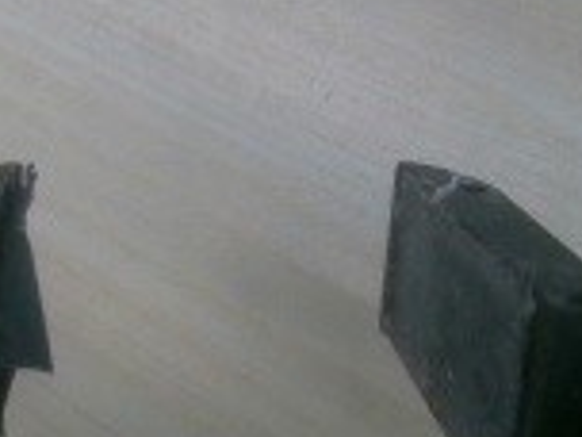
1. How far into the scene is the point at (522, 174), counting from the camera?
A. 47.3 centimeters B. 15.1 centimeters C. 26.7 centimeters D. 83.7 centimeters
B.
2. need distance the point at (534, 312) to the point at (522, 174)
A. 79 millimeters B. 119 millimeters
A.
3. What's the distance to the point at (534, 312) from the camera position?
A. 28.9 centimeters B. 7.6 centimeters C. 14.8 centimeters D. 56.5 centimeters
B.
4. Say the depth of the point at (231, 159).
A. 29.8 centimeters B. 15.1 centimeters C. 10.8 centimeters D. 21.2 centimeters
B.
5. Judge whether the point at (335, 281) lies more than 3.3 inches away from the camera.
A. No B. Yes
B.
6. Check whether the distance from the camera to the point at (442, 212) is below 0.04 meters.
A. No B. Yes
A.
